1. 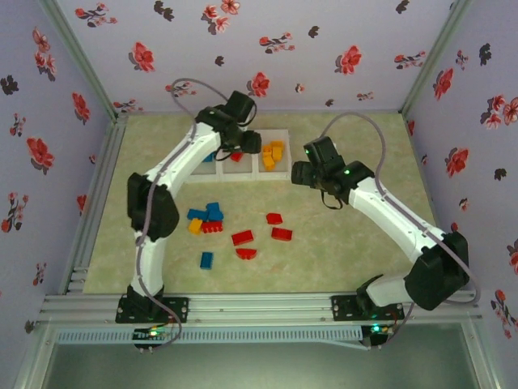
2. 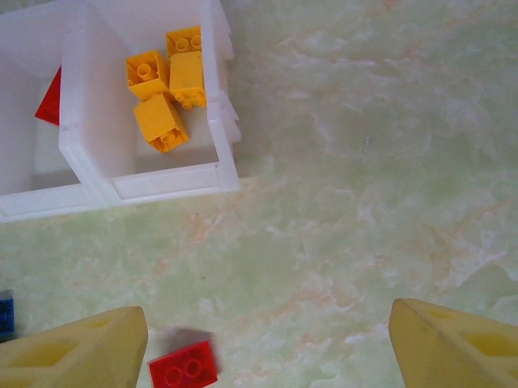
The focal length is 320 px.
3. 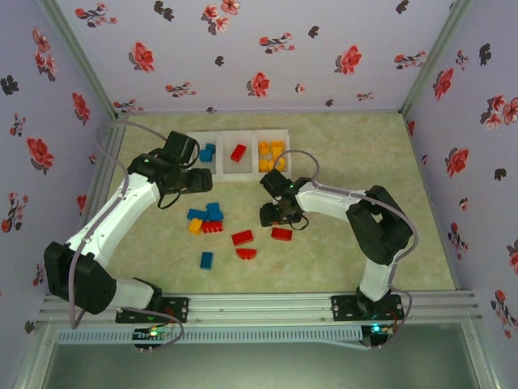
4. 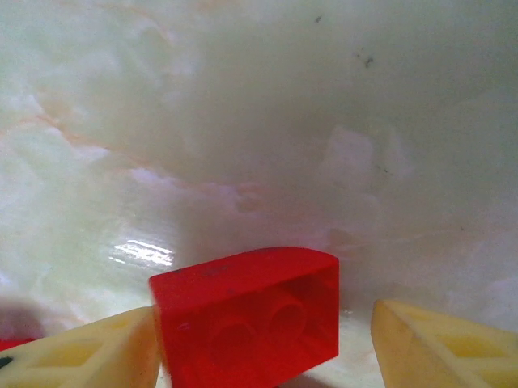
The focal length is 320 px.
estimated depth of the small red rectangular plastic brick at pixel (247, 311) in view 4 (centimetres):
7.7
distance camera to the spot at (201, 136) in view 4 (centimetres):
9.2
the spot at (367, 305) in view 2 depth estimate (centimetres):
25.2
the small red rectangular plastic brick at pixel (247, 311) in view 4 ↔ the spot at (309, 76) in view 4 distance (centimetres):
6.2
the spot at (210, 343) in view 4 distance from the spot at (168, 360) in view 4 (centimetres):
1.0
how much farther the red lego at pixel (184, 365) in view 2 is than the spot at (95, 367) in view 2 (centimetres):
18.1
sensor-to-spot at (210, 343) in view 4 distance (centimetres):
7.5
